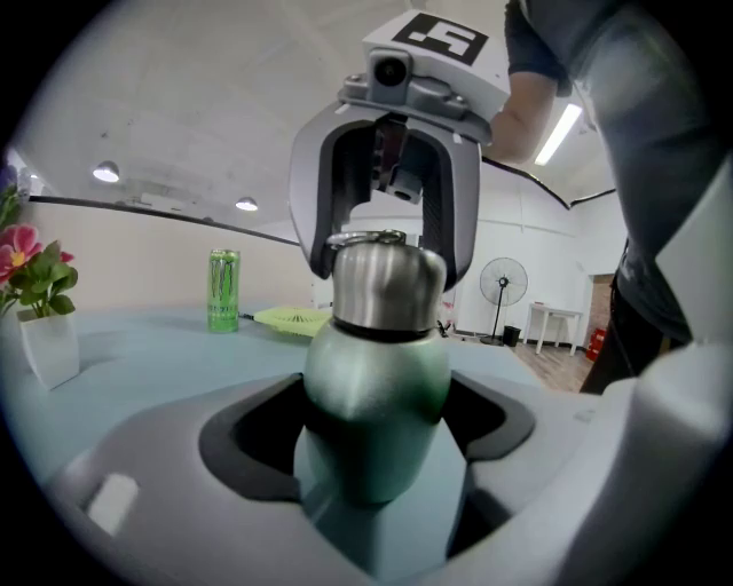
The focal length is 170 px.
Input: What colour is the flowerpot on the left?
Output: The flowerpot is white.
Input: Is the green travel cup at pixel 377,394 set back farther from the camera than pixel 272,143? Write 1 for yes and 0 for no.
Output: 0
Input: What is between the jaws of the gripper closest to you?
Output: A rounded green bottle with a metal cap is between the jaws.
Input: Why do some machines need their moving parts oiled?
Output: Oil reduces friction between the parts, so they move smoothly and wear out more slowly.
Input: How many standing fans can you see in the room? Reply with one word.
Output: One
